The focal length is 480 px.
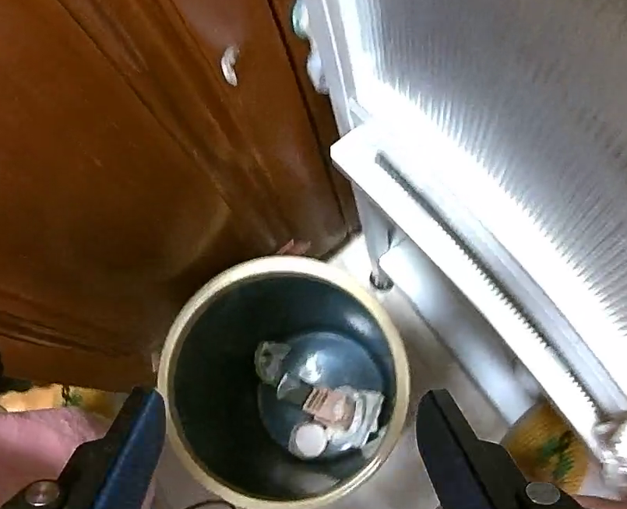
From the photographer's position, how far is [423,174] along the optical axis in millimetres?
238

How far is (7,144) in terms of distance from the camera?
226 mm

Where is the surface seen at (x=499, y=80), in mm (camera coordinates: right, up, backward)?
(68, 63, -158)

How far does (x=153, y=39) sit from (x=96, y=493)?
238mm

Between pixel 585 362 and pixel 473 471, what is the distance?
13.7 centimetres

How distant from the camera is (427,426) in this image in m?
0.109

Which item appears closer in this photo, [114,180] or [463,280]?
[463,280]

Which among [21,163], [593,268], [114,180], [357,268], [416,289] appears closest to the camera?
[593,268]

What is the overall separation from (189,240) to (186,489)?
38.6 centimetres

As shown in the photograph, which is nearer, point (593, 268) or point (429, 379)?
point (593, 268)

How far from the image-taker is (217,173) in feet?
1.227

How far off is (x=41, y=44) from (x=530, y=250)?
25.1 centimetres

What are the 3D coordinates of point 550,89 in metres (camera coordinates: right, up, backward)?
(0.076, 0.053, -0.135)

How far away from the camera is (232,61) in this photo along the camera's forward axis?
0.286m

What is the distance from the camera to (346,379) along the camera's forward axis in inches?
23.85

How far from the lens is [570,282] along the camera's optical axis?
0.189m

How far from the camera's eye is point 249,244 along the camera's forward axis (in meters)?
0.506

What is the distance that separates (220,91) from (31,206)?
0.478 ft

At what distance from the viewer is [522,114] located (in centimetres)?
15.8

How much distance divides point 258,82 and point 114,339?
32.3cm

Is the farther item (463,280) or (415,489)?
(415,489)

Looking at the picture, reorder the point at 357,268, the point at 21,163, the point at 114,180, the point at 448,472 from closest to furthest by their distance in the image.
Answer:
1. the point at 448,472
2. the point at 21,163
3. the point at 114,180
4. the point at 357,268

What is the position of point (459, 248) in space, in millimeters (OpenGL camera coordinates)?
(79, 3, -252)
